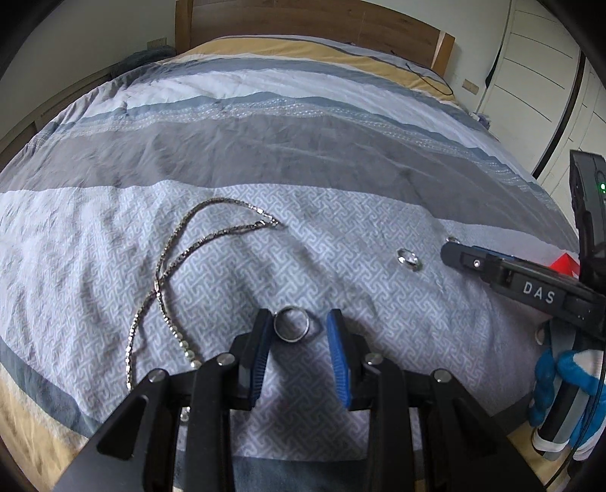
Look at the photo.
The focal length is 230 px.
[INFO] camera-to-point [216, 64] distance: 0.596 m
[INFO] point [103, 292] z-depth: 0.105 m
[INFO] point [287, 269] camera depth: 0.133 m
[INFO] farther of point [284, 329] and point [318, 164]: point [318, 164]
